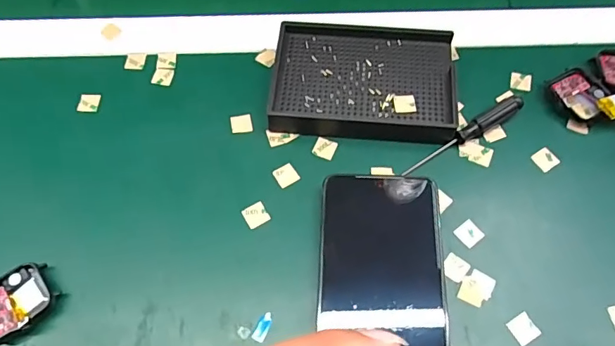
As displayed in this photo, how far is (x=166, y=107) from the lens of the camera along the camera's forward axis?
0.363 meters

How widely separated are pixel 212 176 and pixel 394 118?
0.139 m

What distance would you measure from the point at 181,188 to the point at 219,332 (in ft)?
0.348

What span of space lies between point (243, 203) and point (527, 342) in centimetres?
20.3

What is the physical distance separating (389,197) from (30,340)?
0.801 feet

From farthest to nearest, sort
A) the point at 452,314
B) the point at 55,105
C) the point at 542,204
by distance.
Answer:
the point at 55,105, the point at 542,204, the point at 452,314

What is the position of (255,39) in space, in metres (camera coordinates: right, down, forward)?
(-0.044, -0.114, 0.394)

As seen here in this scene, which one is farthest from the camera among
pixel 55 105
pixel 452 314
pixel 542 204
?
pixel 55 105

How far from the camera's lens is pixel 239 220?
318 millimetres

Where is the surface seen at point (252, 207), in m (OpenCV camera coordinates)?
(-0.038, 0.024, 0.320)

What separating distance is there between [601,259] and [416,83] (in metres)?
0.175

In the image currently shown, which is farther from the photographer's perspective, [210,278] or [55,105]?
[55,105]

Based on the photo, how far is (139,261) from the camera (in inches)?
12.01

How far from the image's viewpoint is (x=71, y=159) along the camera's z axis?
13.77 inches

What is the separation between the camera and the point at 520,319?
0.282 m

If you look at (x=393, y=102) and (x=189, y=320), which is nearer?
(x=189, y=320)

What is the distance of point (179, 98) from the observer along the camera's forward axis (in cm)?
36.7

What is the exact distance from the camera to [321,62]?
36.0 centimetres

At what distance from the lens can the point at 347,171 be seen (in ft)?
1.090

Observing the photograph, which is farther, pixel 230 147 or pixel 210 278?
pixel 230 147

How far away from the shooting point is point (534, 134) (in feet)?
1.115

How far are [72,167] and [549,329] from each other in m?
0.347

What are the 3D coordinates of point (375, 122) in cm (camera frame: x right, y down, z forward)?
(5.0, -3.7, 33.6)
